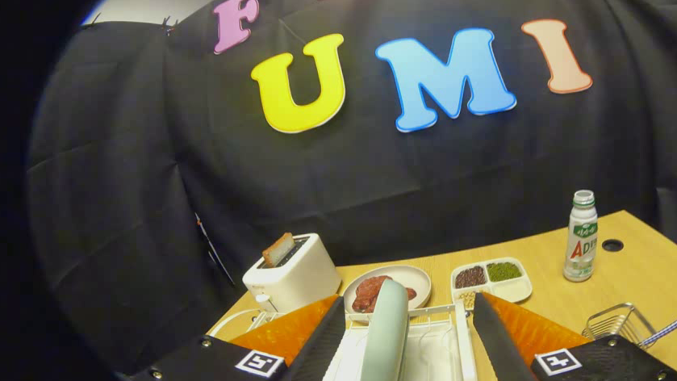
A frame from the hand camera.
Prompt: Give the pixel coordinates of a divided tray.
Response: column 492, row 279

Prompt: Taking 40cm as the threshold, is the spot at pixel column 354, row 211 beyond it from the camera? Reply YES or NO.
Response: YES.

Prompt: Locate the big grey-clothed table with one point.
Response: I can't spot any big grey-clothed table.

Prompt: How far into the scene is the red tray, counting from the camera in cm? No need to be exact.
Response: This image doesn't seem to have a red tray in it.

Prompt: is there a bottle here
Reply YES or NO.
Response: YES.

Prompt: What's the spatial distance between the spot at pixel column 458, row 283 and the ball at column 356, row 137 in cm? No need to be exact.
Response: I can't see the ball here.

